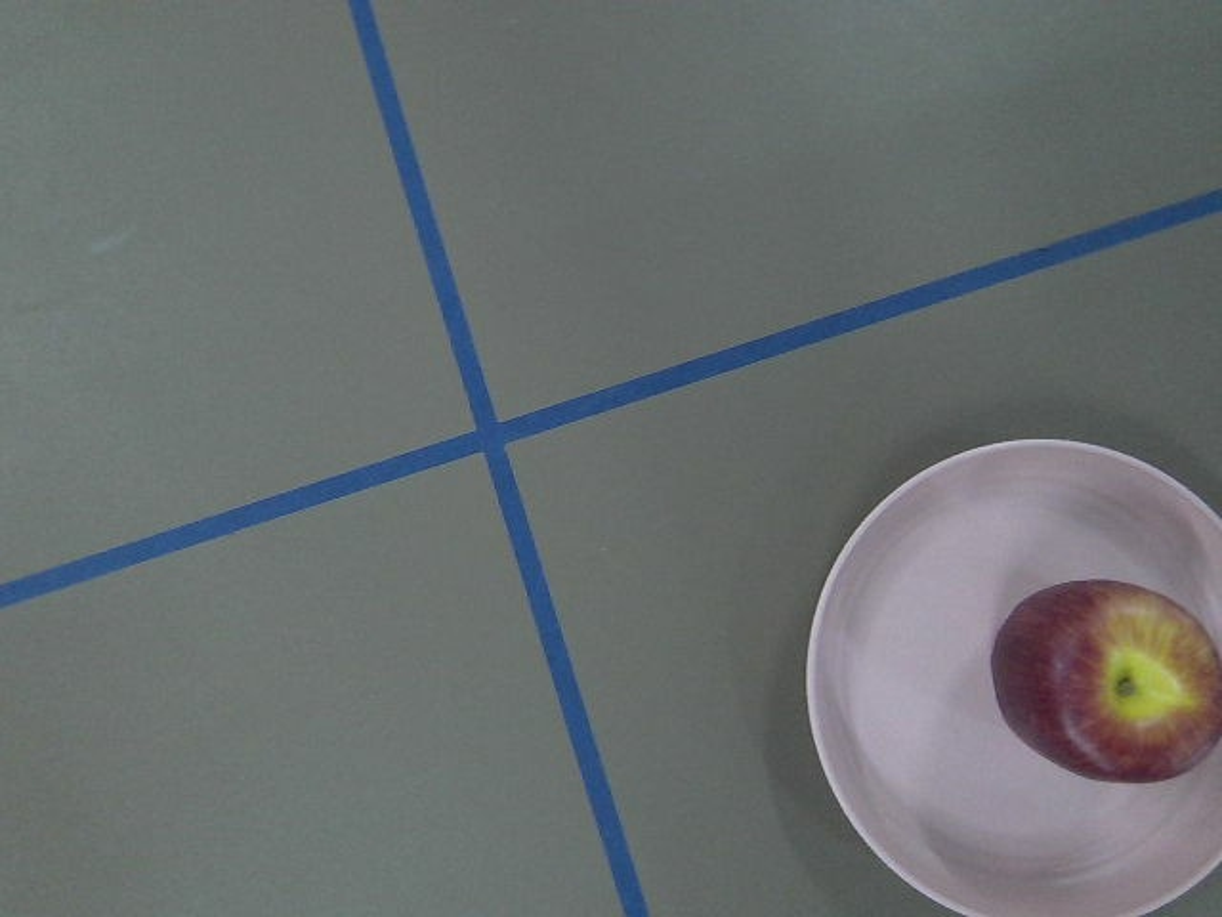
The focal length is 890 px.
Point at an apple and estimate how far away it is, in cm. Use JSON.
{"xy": [1104, 669], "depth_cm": 32.2}
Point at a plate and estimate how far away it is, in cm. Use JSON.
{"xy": [999, 831], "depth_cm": 37.8}
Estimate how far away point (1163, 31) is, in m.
0.422
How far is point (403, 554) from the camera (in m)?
0.399
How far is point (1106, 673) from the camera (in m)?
0.322
